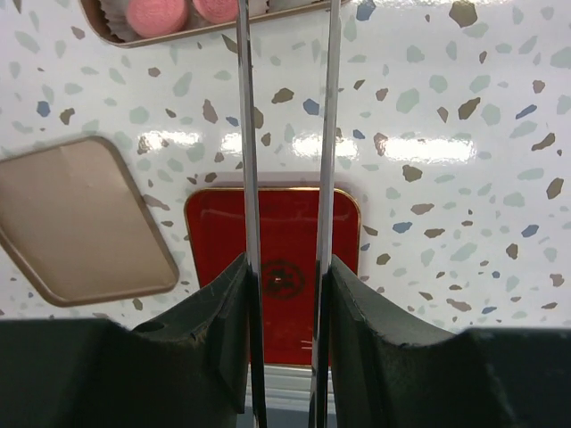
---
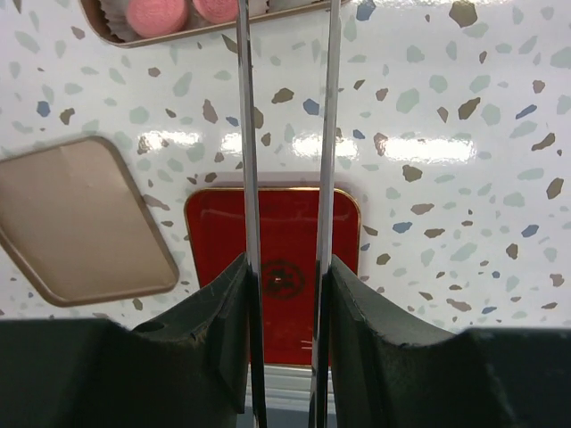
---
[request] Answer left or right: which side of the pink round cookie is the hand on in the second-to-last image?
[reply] Right
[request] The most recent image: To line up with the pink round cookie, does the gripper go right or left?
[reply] Left
